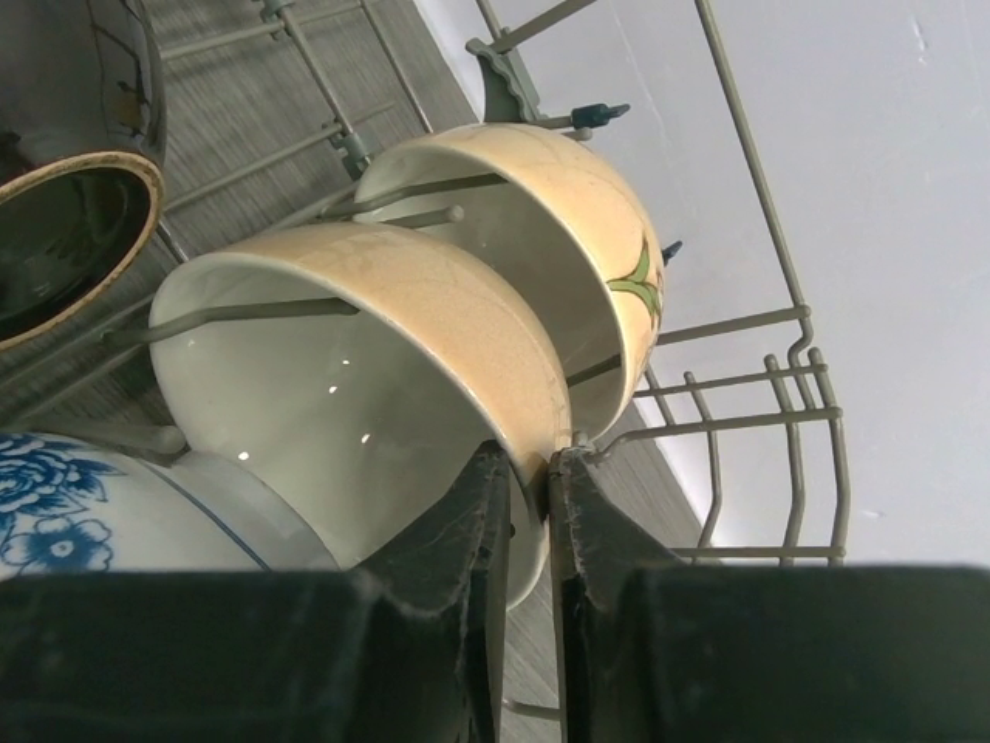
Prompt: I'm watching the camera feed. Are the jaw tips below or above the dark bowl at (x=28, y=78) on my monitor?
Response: below

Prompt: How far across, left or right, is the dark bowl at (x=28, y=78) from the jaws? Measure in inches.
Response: 3.1 inches to the left

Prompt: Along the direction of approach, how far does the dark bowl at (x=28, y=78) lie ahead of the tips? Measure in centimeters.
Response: approximately 2.2 centimeters

